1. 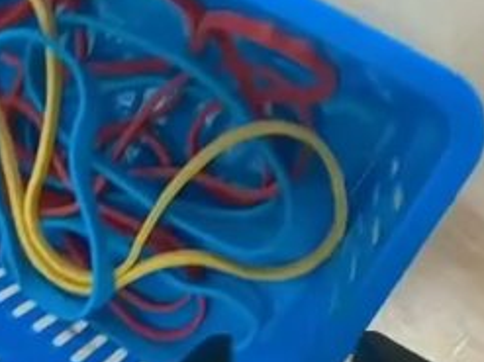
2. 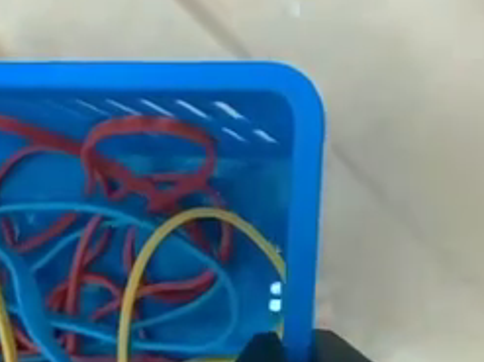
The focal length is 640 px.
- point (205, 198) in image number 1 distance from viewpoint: 153 mm
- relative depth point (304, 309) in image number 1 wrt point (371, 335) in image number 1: 49 mm
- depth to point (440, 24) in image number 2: 144 mm
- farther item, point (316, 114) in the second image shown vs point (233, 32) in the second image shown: point (233, 32) in the second image shown
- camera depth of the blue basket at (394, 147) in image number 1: 139 mm
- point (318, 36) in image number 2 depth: 153 mm
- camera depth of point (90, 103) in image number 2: 116 mm
